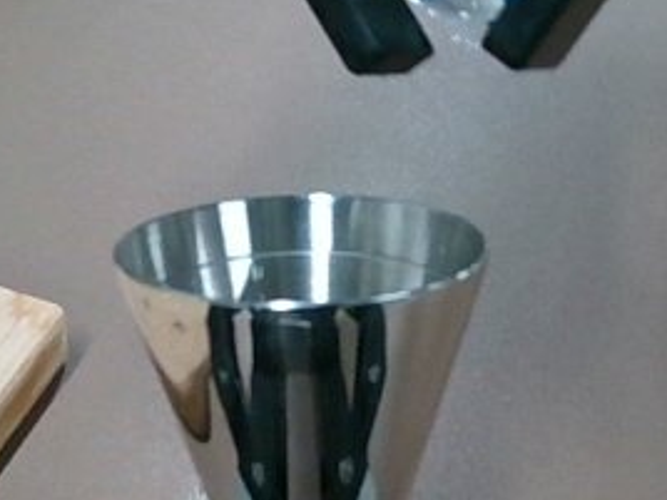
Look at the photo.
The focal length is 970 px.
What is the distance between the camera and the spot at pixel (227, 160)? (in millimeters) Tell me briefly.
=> 349 mm.
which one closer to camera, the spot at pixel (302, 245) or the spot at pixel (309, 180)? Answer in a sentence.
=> The spot at pixel (302, 245) is closest.
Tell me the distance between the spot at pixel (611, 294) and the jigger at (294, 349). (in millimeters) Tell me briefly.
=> Around 238 mm.
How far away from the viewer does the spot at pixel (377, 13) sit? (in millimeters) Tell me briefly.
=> Close to 164 mm.
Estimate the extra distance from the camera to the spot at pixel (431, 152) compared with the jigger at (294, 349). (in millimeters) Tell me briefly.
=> Around 268 mm deeper.
